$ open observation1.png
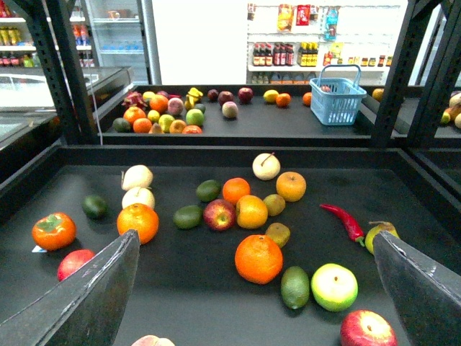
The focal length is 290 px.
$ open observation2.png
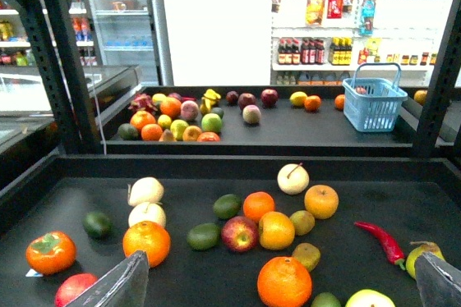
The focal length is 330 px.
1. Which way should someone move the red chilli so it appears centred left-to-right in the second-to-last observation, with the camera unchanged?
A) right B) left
B
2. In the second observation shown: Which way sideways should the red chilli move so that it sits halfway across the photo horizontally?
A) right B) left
B
